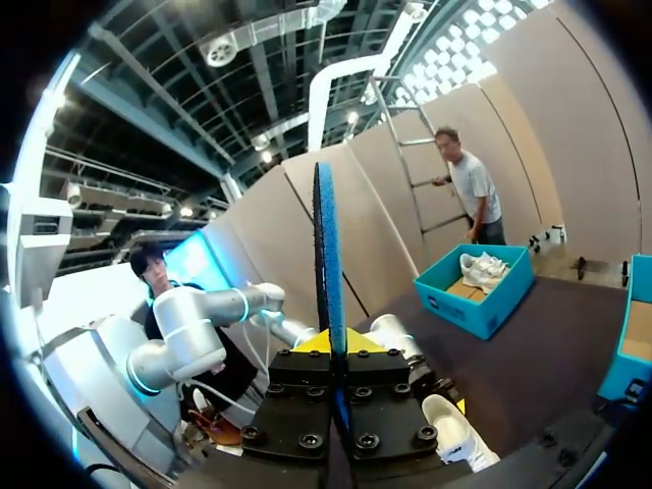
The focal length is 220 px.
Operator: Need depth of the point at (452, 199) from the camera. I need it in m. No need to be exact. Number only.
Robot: 1.9
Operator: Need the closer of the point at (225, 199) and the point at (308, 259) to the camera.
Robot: point at (308, 259)
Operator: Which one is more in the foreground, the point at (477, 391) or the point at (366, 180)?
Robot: point at (477, 391)
